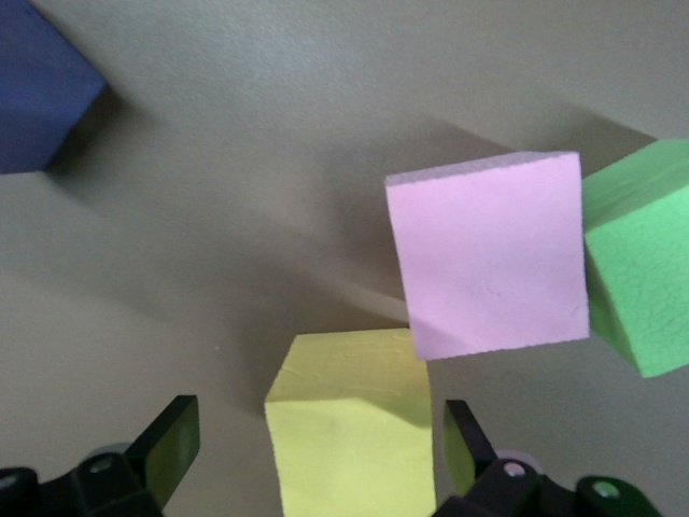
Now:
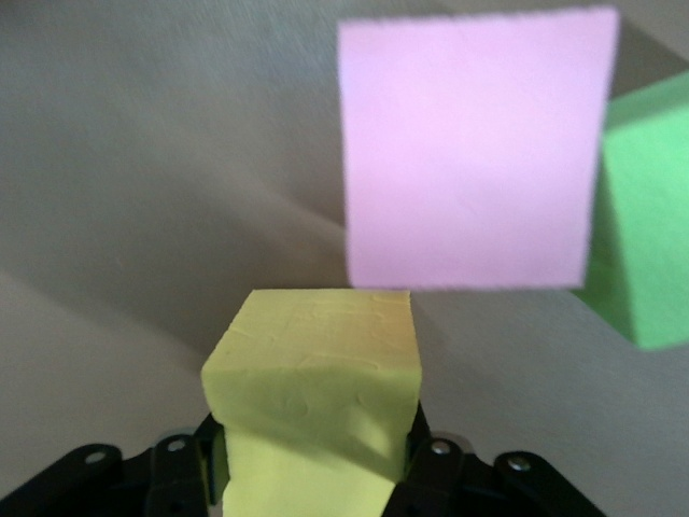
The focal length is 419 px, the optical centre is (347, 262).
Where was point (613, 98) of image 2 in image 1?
[595, 171]
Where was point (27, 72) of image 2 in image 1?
[139, 217]
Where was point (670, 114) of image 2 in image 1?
[629, 213]
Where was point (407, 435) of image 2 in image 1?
on the gripper
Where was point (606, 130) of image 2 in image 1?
[585, 230]
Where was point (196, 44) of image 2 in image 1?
[263, 179]
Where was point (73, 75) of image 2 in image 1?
[172, 214]
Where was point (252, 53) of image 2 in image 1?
[306, 179]
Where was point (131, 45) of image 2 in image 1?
[214, 187]
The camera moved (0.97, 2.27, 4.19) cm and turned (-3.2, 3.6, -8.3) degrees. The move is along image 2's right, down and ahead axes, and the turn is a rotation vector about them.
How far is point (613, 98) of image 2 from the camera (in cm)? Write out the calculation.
Same point in image 1: (595, 171)
Lens distortion: small
Corrected for the turn = (595, 171) rotated by (3.2, -3.6, 8.3) degrees = (575, 184)
Parallax in y = 184 - 98 = 86 px
Pixels from centre = 184 - 262 = -78 px
Depth = (focal length * move down - pixels from centre * move ahead) / parallax = (419 * 2.27 - (-78) * 4.19) / 86 = (951.13 - (-326.82)) / 86 = 1277.95 / 86 = 14.9 cm
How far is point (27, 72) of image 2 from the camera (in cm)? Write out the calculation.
Same point in image 1: (139, 217)
Lens distortion: small
Corrected for the turn = (139, 217) rotated by (3.2, -3.6, 8.3) degrees = (114, 158)
Parallax in x = 114 - 27 = 87 px
Pixels from centre = 114 - 347 = -233 px
Depth = (focal length * move right - pixels from centre * move ahead) / parallax = (419 * 0.97 - (-233) * 4.19) / 87 = (406.43 - (-976.27)) / 87 = 1382.7 / 87 = 15.9 cm
